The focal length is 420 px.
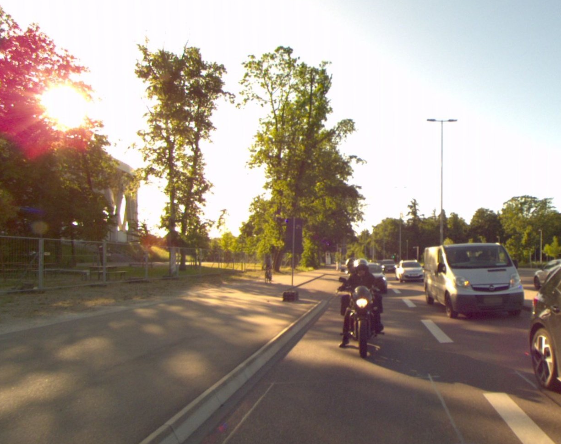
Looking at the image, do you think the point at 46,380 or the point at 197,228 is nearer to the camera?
the point at 46,380

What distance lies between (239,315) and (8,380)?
639 cm

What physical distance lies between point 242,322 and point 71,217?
1231 inches

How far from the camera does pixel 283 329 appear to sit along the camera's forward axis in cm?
952

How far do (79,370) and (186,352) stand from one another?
1.56 metres

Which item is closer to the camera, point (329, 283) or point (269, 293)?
point (269, 293)

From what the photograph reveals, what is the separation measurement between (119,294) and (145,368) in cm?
1218

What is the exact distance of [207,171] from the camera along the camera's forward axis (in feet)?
127

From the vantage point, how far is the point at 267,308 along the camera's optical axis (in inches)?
534

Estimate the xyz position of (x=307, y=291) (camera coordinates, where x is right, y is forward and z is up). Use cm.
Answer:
(158, 2144, -360)

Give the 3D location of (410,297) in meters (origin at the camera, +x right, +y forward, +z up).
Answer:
(5.63, 16.96, -3.19)

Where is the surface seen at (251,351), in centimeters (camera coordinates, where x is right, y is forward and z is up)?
(-44, 729, -223)

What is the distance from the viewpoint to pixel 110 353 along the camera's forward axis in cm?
737

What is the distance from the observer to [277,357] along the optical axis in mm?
7390

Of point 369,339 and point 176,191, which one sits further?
point 176,191

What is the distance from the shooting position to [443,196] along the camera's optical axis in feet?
101

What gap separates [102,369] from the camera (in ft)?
21.0

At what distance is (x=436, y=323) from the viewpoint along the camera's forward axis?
9862mm

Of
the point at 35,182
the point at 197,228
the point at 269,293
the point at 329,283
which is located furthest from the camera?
the point at 197,228

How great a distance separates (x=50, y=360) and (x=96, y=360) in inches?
26.6

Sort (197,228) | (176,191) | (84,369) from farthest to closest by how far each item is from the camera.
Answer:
(197,228) > (176,191) > (84,369)

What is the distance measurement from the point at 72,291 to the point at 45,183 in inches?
820

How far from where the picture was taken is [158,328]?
32.7 ft
